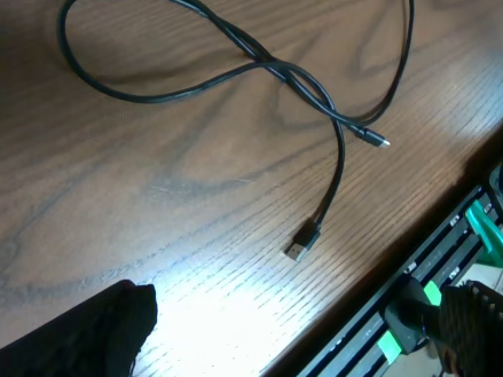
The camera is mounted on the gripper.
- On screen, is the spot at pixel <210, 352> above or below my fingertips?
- below
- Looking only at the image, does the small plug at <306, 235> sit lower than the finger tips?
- no
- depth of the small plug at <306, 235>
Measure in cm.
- 30.4 cm
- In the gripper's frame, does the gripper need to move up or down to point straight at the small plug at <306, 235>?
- down
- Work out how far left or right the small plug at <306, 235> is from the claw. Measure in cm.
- right 0.5 cm
